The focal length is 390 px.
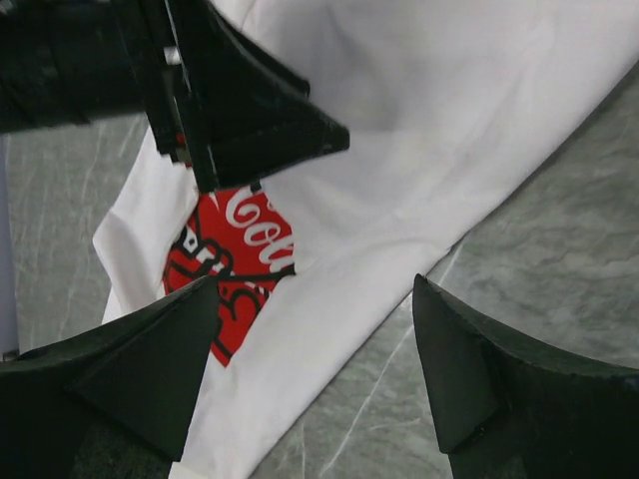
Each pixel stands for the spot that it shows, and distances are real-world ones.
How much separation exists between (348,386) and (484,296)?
132mm

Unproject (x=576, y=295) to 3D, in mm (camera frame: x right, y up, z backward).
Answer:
(143, -34, -223)

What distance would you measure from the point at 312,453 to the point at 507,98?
316 millimetres

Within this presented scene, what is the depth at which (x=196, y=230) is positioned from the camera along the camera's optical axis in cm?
38.3

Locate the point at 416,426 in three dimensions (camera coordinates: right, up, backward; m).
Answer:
(0.065, -0.138, -0.285)

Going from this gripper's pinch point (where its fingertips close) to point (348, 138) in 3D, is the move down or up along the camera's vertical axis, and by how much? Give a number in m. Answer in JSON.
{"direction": "up", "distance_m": 0.074}

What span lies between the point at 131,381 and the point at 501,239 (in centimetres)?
21.9

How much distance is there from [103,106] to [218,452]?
0.36 m

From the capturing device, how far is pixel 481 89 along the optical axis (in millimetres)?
237

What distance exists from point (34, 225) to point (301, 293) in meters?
0.49

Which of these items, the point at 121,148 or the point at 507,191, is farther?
the point at 121,148

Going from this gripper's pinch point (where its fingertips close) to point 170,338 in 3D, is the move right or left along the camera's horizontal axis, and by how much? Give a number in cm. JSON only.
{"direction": "left", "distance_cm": 3.7}

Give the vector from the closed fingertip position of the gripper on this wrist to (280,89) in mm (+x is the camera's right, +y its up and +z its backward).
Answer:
(-17, 89, -38)

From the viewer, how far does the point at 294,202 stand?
319 millimetres

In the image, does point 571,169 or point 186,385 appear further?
point 571,169

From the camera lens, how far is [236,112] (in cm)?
18.4

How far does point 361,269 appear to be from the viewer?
0.966ft

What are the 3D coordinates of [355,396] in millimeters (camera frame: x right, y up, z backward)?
(22, -126, -310)

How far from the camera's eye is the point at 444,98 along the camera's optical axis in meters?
0.25

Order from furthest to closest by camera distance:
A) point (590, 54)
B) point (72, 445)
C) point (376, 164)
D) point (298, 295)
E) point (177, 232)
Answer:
1. point (177, 232)
2. point (298, 295)
3. point (376, 164)
4. point (590, 54)
5. point (72, 445)

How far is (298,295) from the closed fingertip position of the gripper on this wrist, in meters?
0.18

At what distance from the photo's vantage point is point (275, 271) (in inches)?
13.23

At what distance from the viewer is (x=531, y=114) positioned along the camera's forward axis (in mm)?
225

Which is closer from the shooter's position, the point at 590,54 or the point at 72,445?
the point at 72,445

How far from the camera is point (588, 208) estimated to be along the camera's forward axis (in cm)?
21.6

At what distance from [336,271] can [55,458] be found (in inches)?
9.71

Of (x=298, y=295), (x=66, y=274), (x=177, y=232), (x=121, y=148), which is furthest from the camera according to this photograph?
(x=66, y=274)
